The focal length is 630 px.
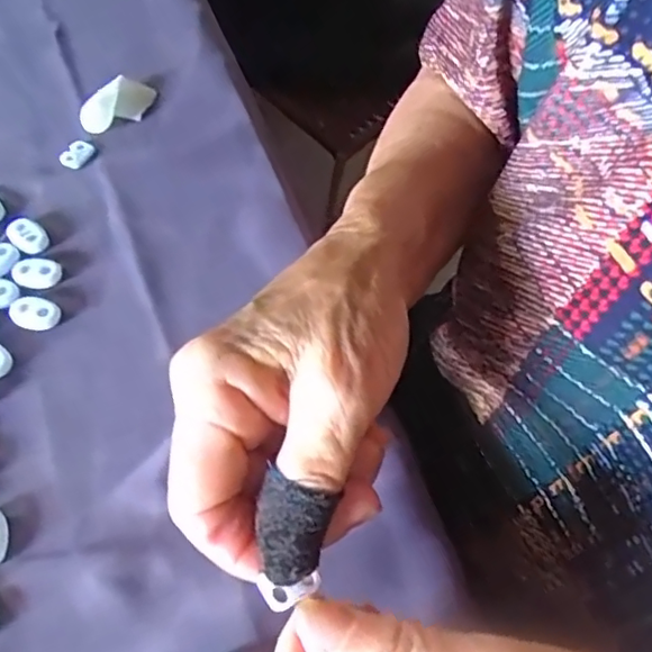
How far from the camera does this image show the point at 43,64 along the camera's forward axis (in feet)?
1.25

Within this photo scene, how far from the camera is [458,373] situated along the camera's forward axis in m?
0.30

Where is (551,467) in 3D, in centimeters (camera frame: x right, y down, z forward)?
(9.4, 5.9, 26.2)

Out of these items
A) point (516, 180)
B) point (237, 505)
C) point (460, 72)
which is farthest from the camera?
point (460, 72)

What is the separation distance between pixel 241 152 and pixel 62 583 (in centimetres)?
22.9

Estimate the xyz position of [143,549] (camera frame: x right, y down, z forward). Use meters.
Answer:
(-0.070, 0.086, 0.236)

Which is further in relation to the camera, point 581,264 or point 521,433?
point 521,433

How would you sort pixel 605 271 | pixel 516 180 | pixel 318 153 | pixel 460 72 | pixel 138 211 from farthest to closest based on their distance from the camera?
pixel 318 153 → pixel 138 211 → pixel 460 72 → pixel 516 180 → pixel 605 271

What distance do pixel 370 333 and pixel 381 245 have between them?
0.04 metres

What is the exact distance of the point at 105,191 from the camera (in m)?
0.33

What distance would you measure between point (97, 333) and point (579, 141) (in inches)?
8.44

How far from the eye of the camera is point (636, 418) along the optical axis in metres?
0.22

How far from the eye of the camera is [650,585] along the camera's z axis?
0.707 feet

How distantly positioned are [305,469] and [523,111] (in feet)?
0.65

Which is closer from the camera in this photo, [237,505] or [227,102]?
[237,505]

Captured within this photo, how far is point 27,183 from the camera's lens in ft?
1.07

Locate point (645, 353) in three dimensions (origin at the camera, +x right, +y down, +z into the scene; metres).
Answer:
(0.102, 0.009, 0.201)

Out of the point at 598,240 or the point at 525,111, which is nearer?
the point at 598,240

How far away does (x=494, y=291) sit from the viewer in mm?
259

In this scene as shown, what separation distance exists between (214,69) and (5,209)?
147 mm

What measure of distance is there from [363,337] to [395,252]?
40mm

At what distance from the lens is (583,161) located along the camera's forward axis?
0.22m

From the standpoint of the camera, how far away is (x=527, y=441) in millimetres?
271
